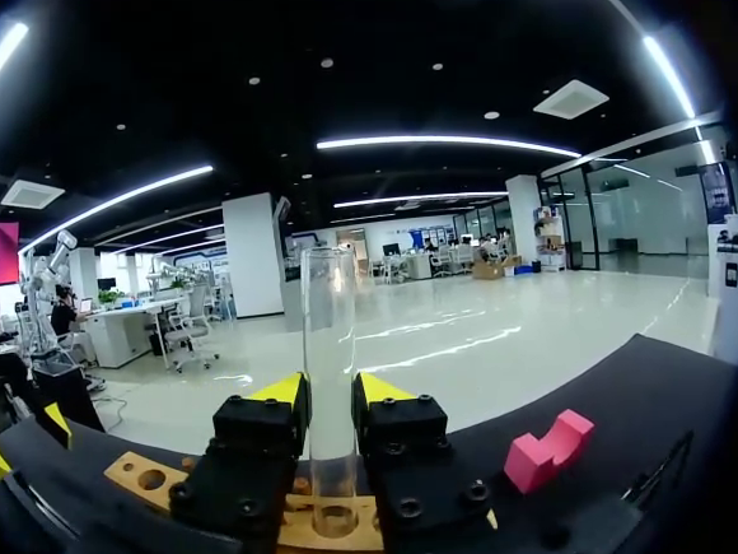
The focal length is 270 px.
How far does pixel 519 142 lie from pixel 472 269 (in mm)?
3063

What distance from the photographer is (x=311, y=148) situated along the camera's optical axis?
11.905ft

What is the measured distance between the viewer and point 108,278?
4.03 meters

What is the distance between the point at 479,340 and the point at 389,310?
1811mm

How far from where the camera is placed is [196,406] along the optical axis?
1598 millimetres

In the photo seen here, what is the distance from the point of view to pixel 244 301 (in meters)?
4.68

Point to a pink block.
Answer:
(546, 454)

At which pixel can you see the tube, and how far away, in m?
(331, 339), 0.107 m

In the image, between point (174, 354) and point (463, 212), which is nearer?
point (174, 354)

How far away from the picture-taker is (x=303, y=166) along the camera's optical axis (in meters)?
4.14

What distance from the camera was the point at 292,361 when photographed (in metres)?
2.60

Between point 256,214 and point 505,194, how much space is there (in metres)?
5.53

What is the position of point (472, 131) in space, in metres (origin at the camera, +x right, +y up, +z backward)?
(1.672, 2.230, -3.532)

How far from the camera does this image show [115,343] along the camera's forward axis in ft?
7.05

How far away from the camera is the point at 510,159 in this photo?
4653 millimetres

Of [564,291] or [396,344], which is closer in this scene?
[396,344]

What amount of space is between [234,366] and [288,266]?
9.589 ft

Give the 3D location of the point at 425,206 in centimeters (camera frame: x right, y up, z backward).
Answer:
(123.1, 148.8, -555.8)

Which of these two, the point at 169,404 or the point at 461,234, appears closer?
the point at 169,404
